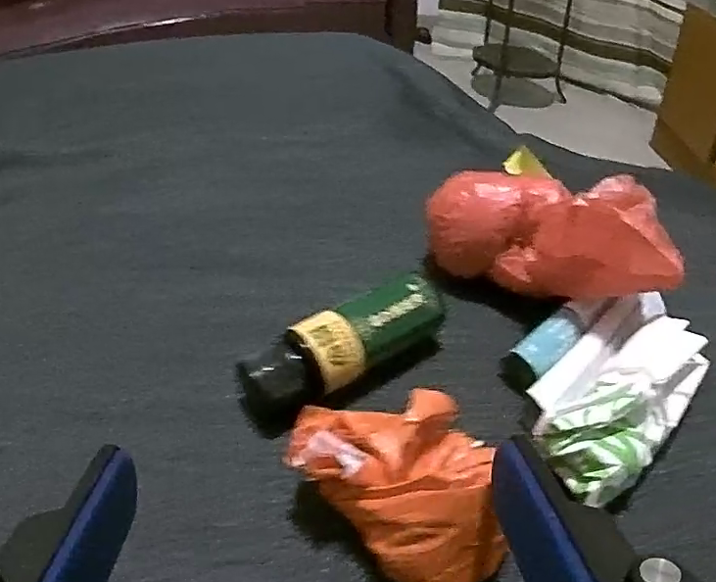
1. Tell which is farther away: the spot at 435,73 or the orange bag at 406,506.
the spot at 435,73
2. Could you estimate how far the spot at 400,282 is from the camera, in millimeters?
189 mm
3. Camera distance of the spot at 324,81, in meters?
0.405 m
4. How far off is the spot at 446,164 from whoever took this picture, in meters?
0.295 m
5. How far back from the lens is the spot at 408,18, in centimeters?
156.4 cm
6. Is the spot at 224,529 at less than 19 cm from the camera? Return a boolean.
true
